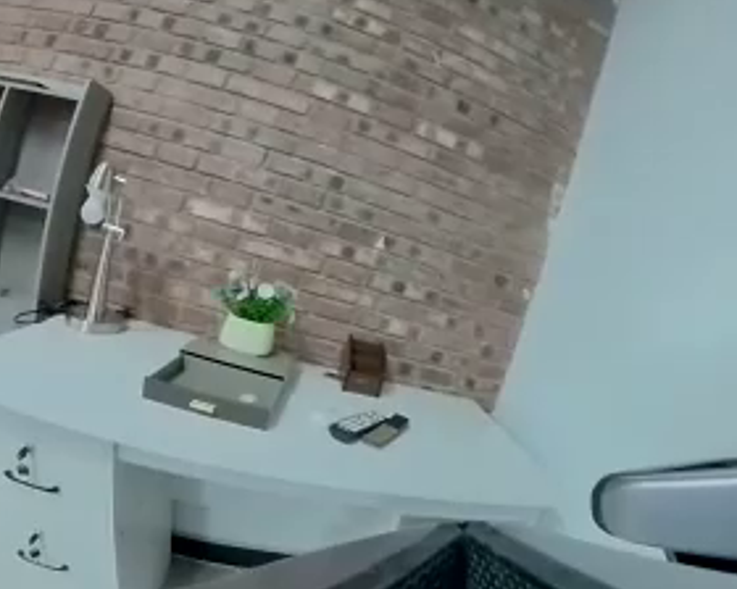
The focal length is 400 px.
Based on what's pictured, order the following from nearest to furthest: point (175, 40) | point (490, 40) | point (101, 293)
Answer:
1. point (101, 293)
2. point (175, 40)
3. point (490, 40)

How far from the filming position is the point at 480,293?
1224mm

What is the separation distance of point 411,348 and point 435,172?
0.543 metres

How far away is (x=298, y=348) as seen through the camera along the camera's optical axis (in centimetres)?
117.6

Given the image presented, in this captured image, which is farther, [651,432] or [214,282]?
[214,282]

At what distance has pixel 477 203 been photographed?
46.84 inches

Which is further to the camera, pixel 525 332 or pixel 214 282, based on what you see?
pixel 525 332

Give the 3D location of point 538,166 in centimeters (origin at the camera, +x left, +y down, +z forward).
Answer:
(-53.8, -43.1, 119.8)

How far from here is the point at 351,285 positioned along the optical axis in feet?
3.850

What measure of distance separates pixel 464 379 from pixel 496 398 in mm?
142

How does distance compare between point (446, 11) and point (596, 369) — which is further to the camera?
point (446, 11)

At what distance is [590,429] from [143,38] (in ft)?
5.242

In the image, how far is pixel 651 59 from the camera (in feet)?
3.036

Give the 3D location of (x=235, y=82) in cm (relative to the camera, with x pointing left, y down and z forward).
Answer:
(38.6, -59.0, 107.2)

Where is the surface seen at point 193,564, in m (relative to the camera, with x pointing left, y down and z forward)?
(0.613, 0.857, 1.128)

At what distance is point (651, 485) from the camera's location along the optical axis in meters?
0.105

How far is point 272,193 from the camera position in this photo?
111.9 cm

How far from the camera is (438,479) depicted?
2.254ft

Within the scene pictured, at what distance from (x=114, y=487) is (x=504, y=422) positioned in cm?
106.1

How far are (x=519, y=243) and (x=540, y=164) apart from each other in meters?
0.276

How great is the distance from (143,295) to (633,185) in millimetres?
1377

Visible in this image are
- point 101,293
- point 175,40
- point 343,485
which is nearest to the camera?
point 343,485

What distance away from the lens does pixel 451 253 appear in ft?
3.933
